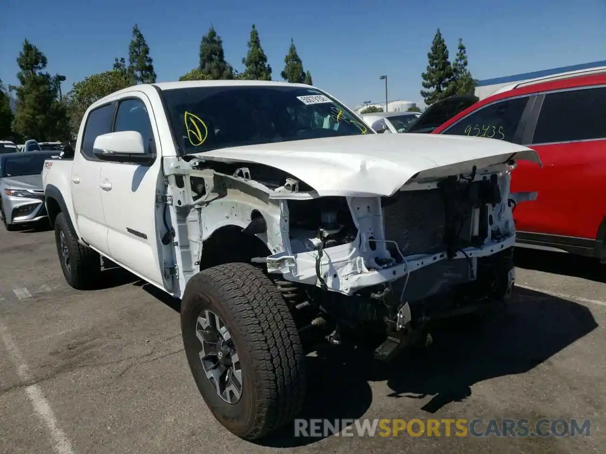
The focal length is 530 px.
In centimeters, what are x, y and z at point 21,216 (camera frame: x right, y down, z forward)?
(-553, -21, 1042)

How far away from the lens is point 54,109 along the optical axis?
1448 inches

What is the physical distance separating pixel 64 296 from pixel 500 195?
4.66 m

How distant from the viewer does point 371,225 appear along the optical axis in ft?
8.12

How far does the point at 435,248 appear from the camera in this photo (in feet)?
9.36

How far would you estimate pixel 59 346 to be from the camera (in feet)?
14.2

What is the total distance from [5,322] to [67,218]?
3.85 feet

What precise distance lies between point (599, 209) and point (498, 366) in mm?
1949

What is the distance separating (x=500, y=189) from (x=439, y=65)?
162 ft

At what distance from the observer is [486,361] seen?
3484 millimetres

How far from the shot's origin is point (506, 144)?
9.87 ft

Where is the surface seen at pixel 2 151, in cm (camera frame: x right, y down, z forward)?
(-1175, -295, 2072)

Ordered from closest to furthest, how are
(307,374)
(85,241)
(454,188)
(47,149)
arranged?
(454,188) → (307,374) → (85,241) → (47,149)

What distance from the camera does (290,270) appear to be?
2.50 meters

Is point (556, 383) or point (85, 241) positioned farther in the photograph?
point (85, 241)

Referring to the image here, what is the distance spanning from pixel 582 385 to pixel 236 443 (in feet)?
6.69

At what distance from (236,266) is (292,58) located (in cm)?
4931

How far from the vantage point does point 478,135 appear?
5.65 m

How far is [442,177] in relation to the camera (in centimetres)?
270

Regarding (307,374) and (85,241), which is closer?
(307,374)

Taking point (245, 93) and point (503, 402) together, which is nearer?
point (503, 402)

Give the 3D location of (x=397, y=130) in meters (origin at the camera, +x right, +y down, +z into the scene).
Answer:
(2.21, -2.24, 12.33)

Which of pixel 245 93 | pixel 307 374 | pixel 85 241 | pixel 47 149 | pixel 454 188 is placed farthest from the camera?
pixel 47 149
